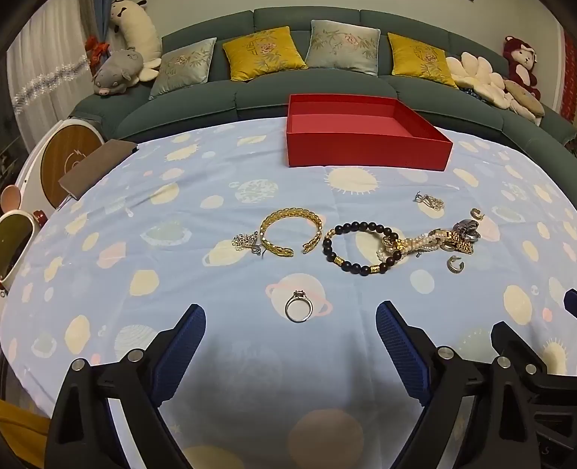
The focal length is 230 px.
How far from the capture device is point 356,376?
126 millimetres

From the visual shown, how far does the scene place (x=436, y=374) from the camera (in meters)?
0.057

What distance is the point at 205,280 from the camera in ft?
0.619

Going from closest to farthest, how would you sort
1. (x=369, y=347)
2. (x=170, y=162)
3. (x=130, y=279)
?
(x=369, y=347) → (x=130, y=279) → (x=170, y=162)

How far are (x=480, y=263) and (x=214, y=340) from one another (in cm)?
25.3

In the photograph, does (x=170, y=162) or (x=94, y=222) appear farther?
(x=170, y=162)

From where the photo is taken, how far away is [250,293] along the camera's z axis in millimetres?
177

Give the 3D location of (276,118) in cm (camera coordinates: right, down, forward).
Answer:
(-2.6, -24.8, 45.4)

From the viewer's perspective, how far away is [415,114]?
345mm

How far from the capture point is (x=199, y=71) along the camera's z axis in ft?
3.364

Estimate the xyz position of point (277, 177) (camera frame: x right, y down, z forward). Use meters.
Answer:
(-0.015, -0.073, 0.289)

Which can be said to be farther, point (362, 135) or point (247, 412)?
point (362, 135)

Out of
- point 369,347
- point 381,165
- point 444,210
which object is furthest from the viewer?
point 381,165

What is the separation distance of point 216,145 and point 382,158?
28.2 cm

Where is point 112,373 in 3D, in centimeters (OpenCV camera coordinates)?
(-6.1, 4.7, 5.1)

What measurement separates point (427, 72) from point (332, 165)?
4.167 ft

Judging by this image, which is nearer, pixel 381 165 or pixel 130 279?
pixel 130 279

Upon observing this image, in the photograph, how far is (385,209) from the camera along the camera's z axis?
23.3 cm

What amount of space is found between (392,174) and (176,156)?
1.184 feet

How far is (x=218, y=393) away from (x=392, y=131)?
47.2cm

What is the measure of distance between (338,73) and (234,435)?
1.256 m

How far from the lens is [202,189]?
0.942 feet

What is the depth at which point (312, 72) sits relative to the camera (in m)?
0.934
